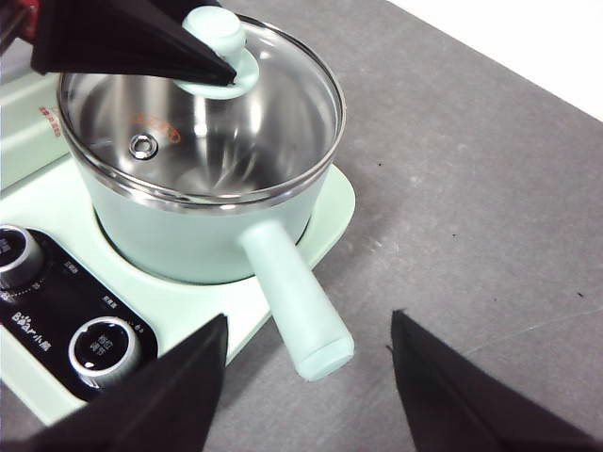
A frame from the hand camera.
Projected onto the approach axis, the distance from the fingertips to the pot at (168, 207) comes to 9 cm.
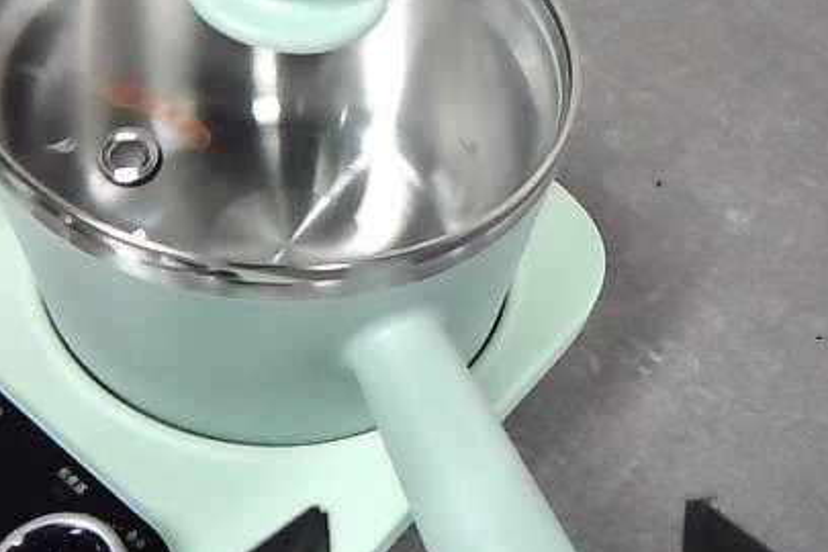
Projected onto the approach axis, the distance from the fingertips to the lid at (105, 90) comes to 14 cm.
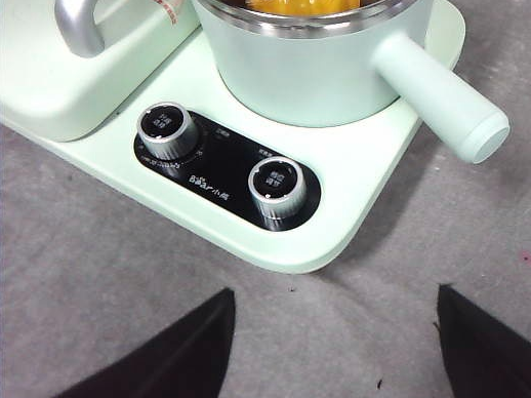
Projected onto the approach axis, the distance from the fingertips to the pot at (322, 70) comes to 17 cm.
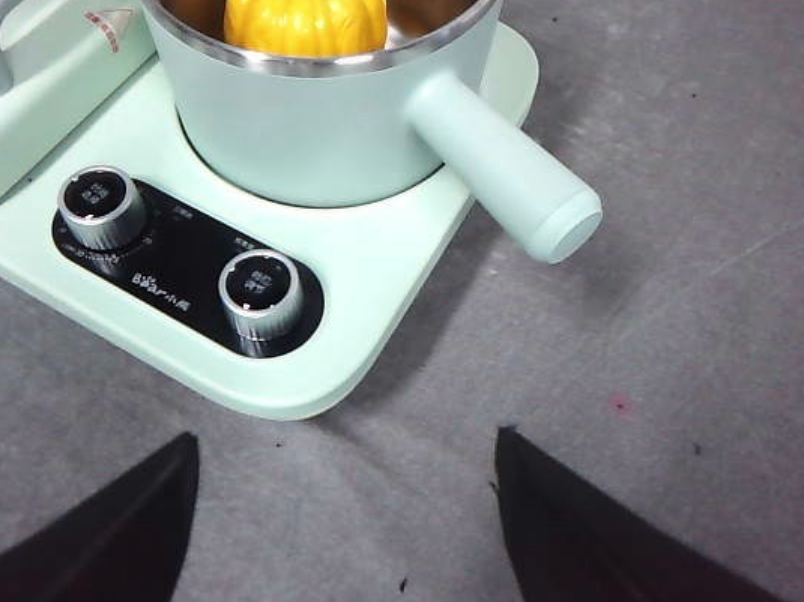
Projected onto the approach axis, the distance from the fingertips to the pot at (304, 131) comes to 17 cm.
